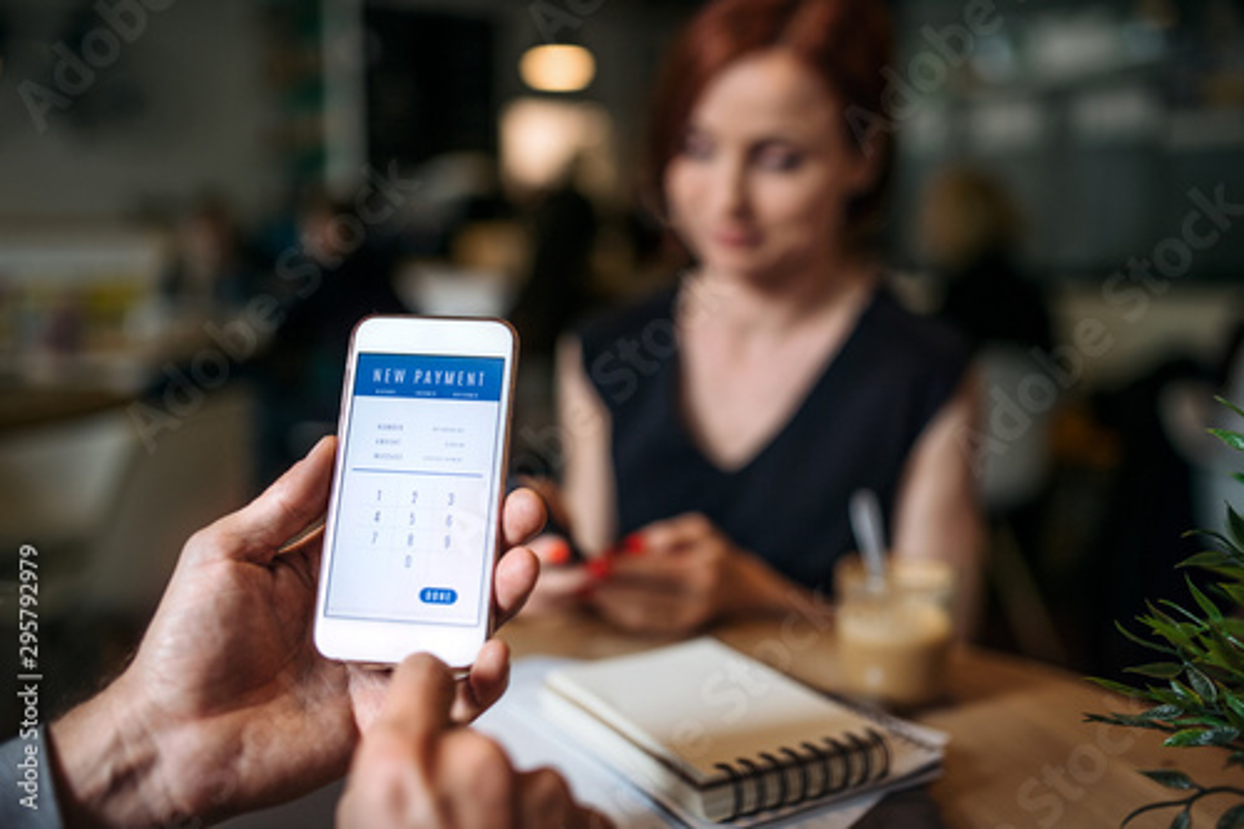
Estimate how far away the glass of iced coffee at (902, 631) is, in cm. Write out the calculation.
Edges: (895, 556), (895, 706)
Real span ≈ 13.1 cm
Span in the image = 706 - 556 = 150 px
Focal length ≈ 1010 px
Depth = focal length · real span / span in the image = 1010 · 13.1 / 150 = 88.2 cm
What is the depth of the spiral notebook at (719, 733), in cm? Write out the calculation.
Edges: (543, 688), (946, 741)
Real span ≈ 27.3 cm
Span in the image = √((946 - 543)² + (741 - 688)²) = 406 px
Depth = focal length · real span / span in the image = 1010 · 27.3 / 406 = 67.9 cm
